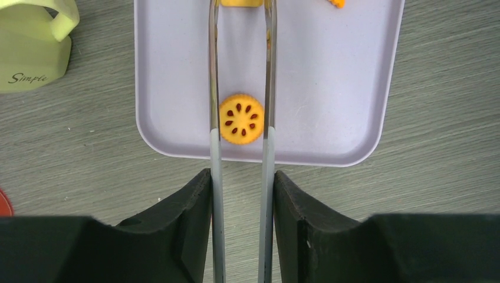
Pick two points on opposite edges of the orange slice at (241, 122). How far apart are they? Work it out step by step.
Actual span ≈ 4.5 cm
Edge pixels: (241, 94), (241, 144)
Span in pixels = 144 − 94 = 50 px
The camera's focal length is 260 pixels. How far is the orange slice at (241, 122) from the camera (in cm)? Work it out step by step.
Distance = focal length × actual span / span in pixels = 260 × 4.5 / 50 = 23.4 cm
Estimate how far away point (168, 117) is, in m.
0.235
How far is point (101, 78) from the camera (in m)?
0.231
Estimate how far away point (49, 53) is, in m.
0.190
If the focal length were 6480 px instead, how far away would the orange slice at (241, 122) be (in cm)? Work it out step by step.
Distance = focal length × actual span / span in pixels = 6480 × 4.5 / 50 = 583.2 cm
